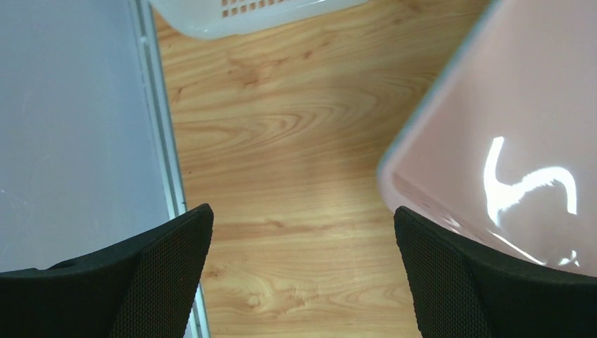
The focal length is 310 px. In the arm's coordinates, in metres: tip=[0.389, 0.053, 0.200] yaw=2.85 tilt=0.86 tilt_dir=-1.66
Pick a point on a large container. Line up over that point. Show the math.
Large container: pixel (488, 165)
Spot straight below the gripper: (343, 183)
Offset right in the picture ~ 0.139 m
Offset up in the picture ~ 0.022 m
Picture right, in the arm's axes = (cos(yaw), sin(yaw)) = (cos(2.85), sin(2.85)) = (-0.958, 0.287)
Picture up, in the arm's axes = (-sin(yaw), cos(yaw)) = (-0.287, -0.958)
Move = offset right * picture right + offset up * picture up = 0.139 * (-0.958, 0.287) + 0.022 * (-0.287, -0.958) = (-0.139, 0.019) m
Target = tip + move = (0.389, 0.053) + (-0.139, 0.019) = (0.250, 0.072) m
Length of the move = sqrt((-0.139)**2 + 0.019**2) = 0.140 m
Already lined up (within 0.02 m)? 0.140 >= 0.02, so no
